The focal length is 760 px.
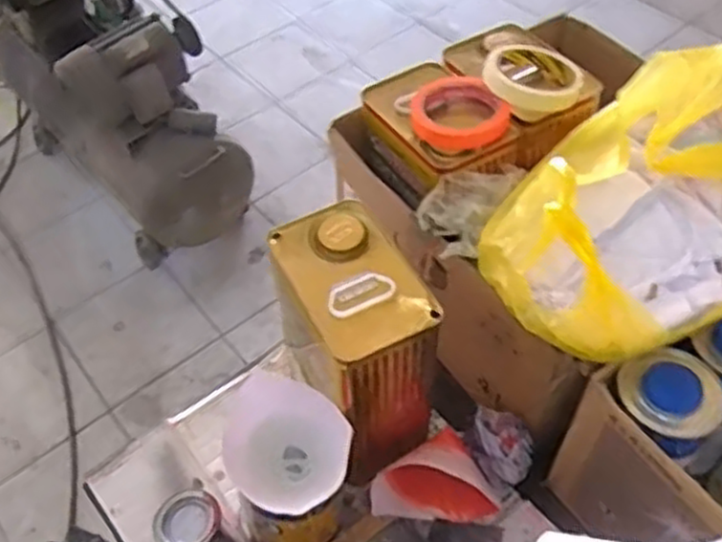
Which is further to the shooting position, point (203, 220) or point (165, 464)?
point (203, 220)

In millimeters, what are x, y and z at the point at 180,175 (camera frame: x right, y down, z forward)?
(-377, -200, 1543)

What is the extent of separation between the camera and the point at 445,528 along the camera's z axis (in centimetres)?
78.9

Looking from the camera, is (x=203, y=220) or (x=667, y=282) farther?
(x=203, y=220)

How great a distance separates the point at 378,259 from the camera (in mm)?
694

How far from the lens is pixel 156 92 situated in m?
1.47

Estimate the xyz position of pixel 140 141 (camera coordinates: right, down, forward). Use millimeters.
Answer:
(-464, -272, 1546)

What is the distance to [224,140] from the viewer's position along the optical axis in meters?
1.57

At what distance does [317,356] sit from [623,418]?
0.36 m

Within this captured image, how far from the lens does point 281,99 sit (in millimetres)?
2195

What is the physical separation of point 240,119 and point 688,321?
1709 mm

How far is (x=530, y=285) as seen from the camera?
2.185 feet

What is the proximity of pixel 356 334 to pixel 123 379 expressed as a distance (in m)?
1.19

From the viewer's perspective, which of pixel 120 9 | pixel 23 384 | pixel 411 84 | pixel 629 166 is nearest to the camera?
pixel 629 166

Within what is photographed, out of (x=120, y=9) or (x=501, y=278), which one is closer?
(x=501, y=278)

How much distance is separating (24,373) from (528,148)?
1288mm

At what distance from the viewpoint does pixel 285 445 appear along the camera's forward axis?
730mm

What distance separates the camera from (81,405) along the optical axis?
157.9 centimetres

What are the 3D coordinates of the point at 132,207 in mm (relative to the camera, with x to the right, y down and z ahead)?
(-516, -143, 1664)

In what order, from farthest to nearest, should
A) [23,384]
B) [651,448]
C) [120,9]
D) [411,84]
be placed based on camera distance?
1. [120,9]
2. [23,384]
3. [411,84]
4. [651,448]

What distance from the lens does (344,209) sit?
0.74m

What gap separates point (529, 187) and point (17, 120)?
188.4 centimetres

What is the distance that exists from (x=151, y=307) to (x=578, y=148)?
1.26 metres
